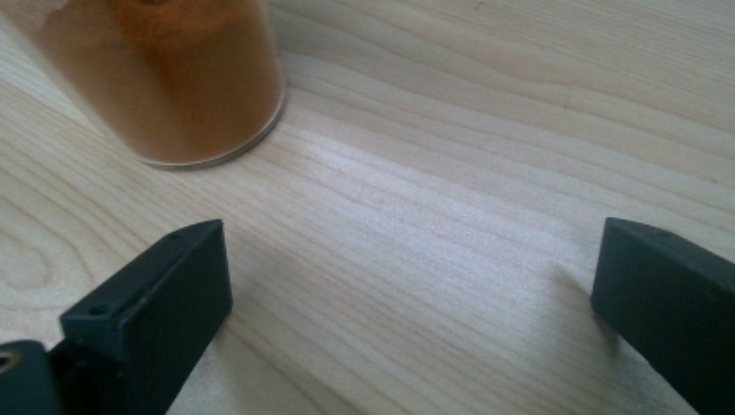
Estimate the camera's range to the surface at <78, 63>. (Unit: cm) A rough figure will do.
around 9 centimetres

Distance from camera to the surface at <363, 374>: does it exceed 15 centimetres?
no

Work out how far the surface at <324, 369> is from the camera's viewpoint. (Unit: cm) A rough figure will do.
around 10 centimetres

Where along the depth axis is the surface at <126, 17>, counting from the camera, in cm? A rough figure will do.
around 9 centimetres

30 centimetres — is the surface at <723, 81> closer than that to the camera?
yes

